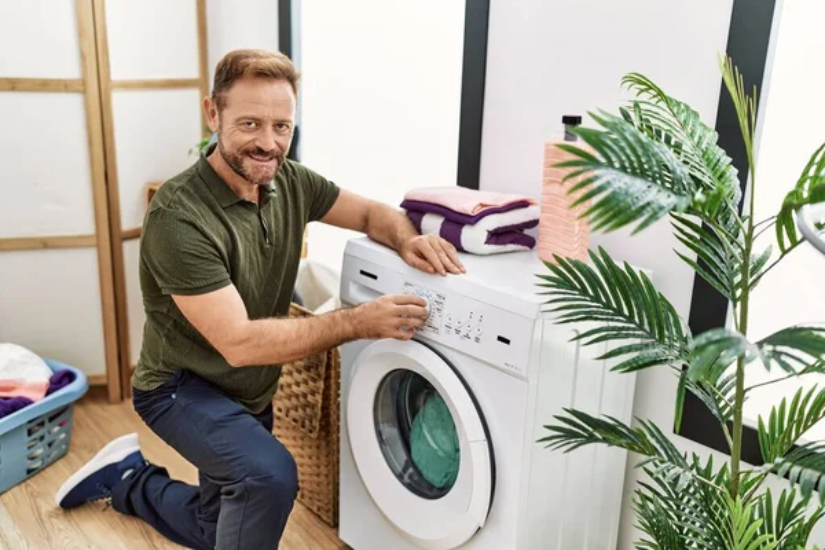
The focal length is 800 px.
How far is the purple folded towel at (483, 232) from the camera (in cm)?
181.2
